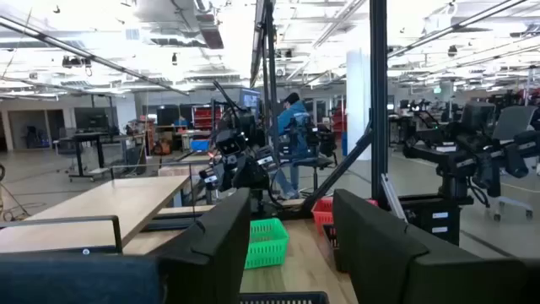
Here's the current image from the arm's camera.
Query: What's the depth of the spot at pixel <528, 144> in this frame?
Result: 0.696 metres
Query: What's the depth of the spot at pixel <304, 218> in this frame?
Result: 0.750 metres
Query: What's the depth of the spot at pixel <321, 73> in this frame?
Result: 4.363 metres
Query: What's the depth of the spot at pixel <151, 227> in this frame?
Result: 0.729 metres
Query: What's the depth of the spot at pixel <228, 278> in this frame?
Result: 0.070 metres
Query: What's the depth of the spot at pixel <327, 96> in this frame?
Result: 4.427 metres
